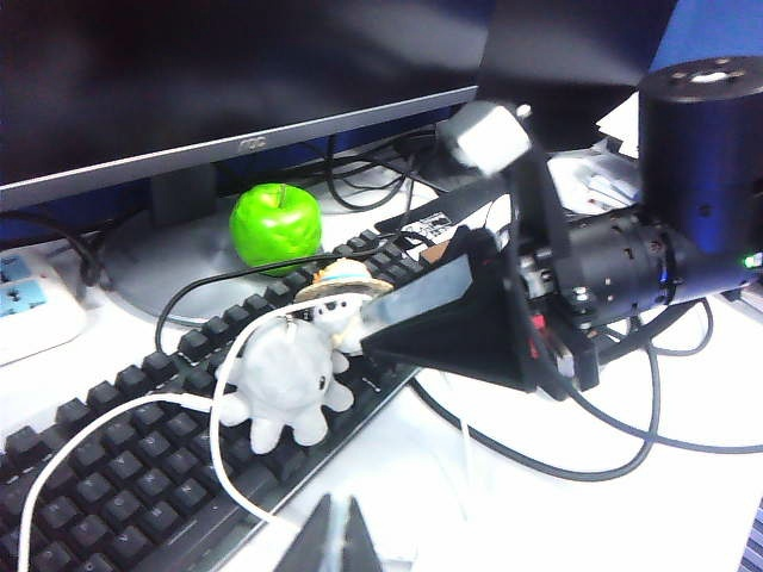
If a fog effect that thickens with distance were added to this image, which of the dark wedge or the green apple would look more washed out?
The green apple.
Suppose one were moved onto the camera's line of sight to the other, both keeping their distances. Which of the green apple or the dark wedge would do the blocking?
The dark wedge.
